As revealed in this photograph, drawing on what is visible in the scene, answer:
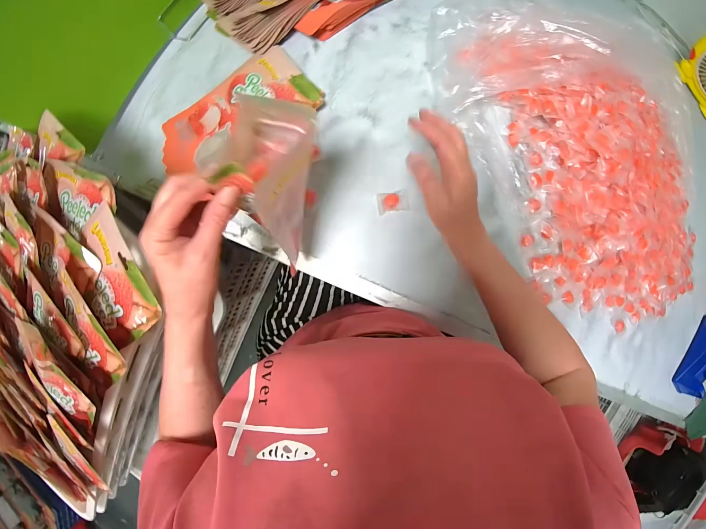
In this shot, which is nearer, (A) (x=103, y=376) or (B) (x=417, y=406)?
(B) (x=417, y=406)

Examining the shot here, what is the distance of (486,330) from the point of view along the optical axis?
47.8cm

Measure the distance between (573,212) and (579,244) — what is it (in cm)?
5.8

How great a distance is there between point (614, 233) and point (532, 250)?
0.149 metres

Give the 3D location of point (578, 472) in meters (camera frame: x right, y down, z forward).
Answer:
(0.156, 0.145, 0.152)

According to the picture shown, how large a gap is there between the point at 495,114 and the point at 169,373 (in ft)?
1.887

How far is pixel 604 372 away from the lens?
1.525ft

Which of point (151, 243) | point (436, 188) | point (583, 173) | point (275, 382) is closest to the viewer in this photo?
point (151, 243)

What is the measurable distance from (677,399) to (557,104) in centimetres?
76.3

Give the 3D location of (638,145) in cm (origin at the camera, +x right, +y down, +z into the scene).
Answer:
(44.1, -20.2, 33.9)

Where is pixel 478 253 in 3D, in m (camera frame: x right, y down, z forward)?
(0.134, -0.013, 0.334)

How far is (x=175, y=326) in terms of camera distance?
259mm

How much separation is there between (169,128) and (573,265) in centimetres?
68.3

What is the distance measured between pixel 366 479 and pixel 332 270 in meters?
0.316

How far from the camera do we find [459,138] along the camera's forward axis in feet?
1.107

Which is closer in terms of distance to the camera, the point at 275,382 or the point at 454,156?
the point at 275,382

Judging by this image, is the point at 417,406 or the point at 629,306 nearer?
the point at 417,406

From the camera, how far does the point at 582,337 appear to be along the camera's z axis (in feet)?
1.530

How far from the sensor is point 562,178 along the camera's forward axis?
416 mm

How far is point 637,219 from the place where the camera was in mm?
376

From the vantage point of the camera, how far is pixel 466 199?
32.5 centimetres

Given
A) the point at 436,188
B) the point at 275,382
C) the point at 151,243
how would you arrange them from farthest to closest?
1. the point at 436,188
2. the point at 275,382
3. the point at 151,243

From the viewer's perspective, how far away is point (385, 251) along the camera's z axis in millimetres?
461
